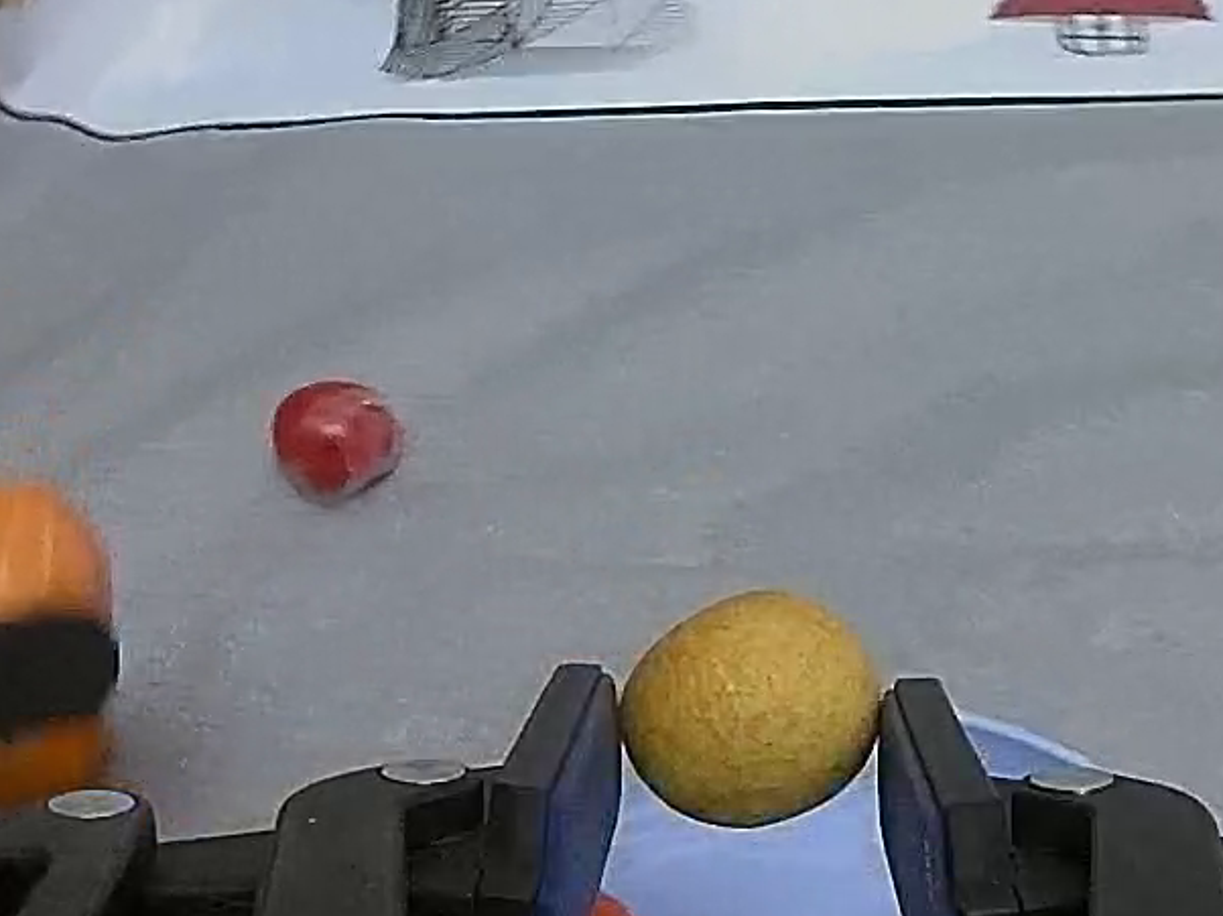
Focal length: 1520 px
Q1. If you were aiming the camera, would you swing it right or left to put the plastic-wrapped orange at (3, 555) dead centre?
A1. left

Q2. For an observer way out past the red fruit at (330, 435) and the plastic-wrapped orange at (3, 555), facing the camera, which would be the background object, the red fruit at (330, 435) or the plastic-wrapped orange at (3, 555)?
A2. the plastic-wrapped orange

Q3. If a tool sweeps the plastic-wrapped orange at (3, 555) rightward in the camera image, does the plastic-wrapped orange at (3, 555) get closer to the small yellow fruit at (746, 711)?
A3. yes

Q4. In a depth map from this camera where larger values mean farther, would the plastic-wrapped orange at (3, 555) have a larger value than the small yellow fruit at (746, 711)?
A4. yes

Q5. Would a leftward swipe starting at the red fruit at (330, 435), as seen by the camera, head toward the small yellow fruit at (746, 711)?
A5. no

